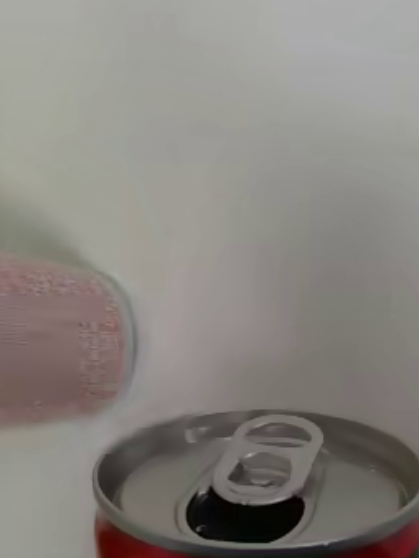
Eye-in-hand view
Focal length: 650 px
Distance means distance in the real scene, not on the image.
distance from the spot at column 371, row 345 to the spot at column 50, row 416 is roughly 9.5 cm
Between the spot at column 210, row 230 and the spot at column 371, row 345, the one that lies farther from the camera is the spot at column 210, row 230.
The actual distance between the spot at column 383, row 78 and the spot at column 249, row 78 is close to 4.3 cm.
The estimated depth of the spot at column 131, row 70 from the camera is 23.2 cm.
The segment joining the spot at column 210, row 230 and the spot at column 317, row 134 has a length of 4.4 cm.
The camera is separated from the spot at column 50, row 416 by 18.7 cm.
